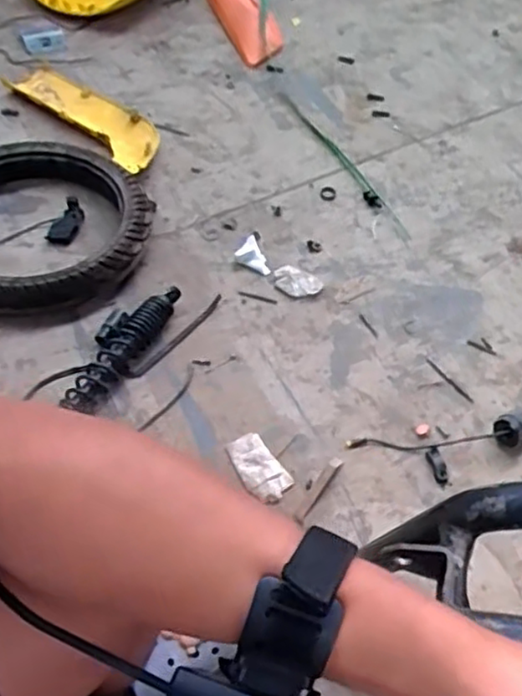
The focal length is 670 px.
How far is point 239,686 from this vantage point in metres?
0.27

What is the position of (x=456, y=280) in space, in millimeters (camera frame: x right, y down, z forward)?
(323, -111, 1109)

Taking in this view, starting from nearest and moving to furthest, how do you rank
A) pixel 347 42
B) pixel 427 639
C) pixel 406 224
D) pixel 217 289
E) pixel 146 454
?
pixel 427 639 < pixel 146 454 < pixel 217 289 < pixel 406 224 < pixel 347 42

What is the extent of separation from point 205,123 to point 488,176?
53.0 centimetres

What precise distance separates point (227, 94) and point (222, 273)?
1.380 ft

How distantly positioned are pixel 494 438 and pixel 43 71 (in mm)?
1001

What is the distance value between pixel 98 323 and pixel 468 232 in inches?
25.44

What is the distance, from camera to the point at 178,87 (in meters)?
1.31

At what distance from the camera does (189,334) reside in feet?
3.29

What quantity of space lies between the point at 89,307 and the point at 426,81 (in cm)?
87.1

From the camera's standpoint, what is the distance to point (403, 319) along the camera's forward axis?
105.8 centimetres

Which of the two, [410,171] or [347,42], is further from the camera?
[347,42]

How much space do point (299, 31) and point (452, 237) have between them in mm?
578

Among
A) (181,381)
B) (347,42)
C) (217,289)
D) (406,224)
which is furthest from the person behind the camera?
(347,42)

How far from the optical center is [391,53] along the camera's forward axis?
4.757ft

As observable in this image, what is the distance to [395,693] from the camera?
25.7 centimetres

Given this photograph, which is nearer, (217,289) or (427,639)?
(427,639)

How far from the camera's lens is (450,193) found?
1.23m

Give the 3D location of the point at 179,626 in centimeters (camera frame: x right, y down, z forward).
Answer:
(-3.5, 11.8, 27.9)

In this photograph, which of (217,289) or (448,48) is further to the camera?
(448,48)

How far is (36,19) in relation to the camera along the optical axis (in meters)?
1.30

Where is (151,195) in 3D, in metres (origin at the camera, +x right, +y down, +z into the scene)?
(-0.179, -0.250, 1.137)

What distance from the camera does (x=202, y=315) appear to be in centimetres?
102.6
